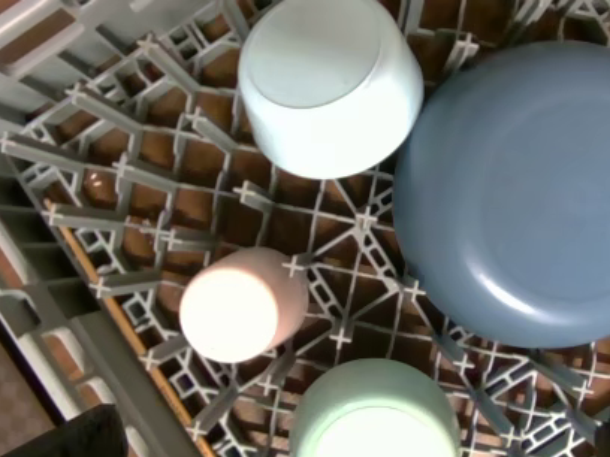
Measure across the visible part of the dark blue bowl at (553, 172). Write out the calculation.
Real size: about 17.9 cm
Edges: (551, 44), (551, 347)
Apparent size = 347 - 44 = 303 px
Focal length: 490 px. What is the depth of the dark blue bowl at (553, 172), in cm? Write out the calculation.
Distance = focal length * real size / apparent size = 490 * 17.9 / 303 = 28.9 cm
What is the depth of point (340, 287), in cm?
37.3
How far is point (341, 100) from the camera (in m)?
0.264
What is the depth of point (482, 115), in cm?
27.5
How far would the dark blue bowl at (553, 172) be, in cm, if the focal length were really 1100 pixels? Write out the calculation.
Distance = focal length * real size / apparent size = 1100 * 17.9 / 303 = 65.0 cm
